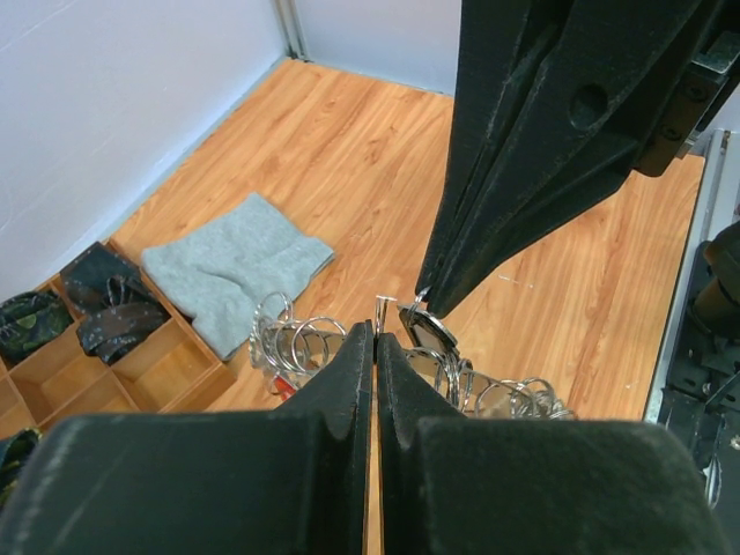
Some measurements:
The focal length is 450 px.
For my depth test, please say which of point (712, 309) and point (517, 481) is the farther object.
Point (712, 309)
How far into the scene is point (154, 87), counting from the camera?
25.8in
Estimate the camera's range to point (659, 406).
17.6in
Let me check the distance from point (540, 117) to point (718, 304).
17.9in
